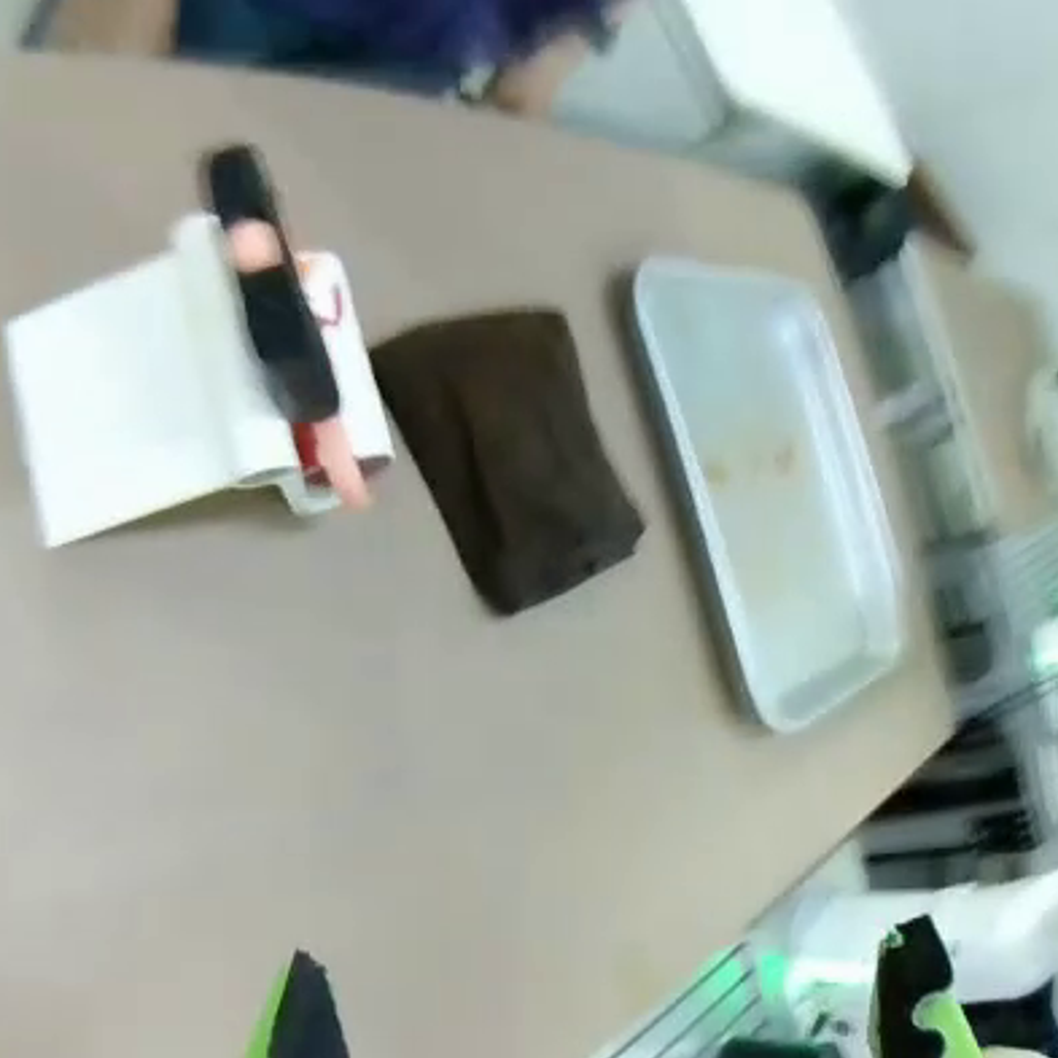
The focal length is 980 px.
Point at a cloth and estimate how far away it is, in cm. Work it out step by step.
Pixel: (485, 389)
Edge pixels: (459, 322), (569, 589)
Apparent size = √((569 − 459)² + (589 − 322)²) = 289 px
Actual size ≈ 17.0 cm
Distance from the camera = focal length × actual size / apparent size = 980 × 17.0 / 289 = 57.6 cm
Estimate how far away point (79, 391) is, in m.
0.36
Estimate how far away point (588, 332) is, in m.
0.65
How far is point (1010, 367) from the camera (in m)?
2.24
